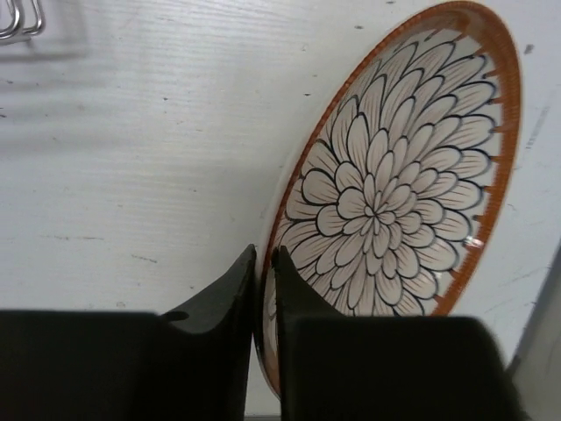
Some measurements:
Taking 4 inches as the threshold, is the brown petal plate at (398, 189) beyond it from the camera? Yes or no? Yes
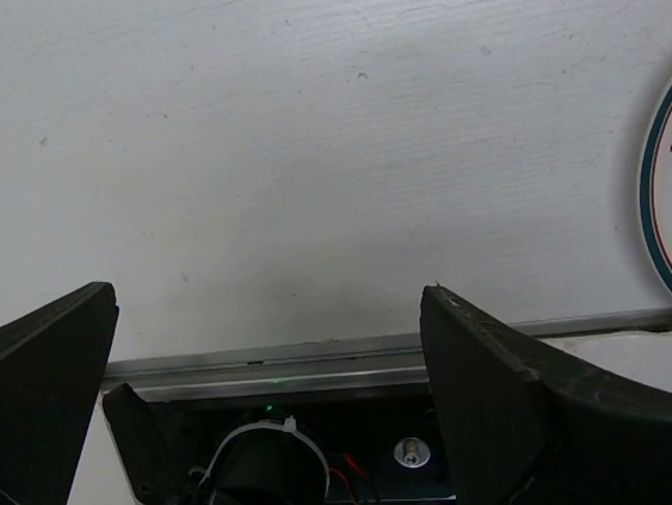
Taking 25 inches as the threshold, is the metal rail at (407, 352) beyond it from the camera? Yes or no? No
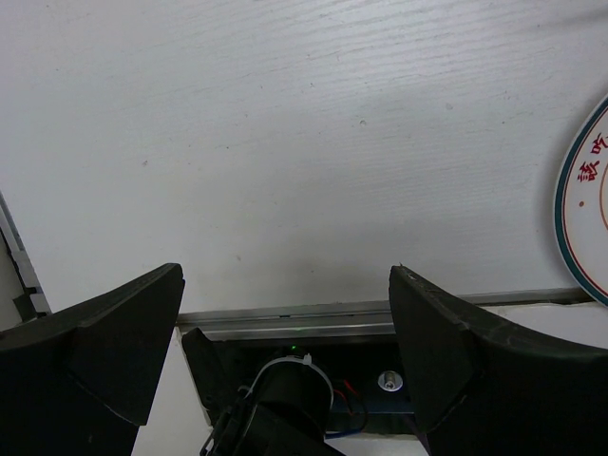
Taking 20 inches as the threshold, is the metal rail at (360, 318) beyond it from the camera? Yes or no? No
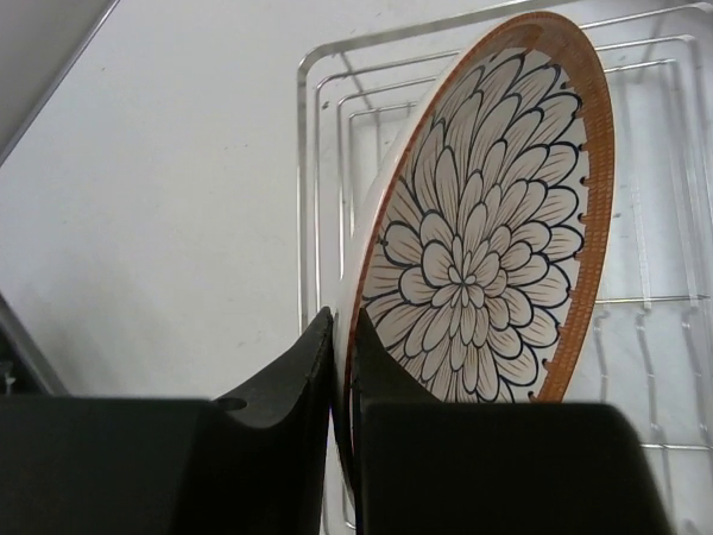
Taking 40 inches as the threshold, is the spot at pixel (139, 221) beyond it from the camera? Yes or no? No
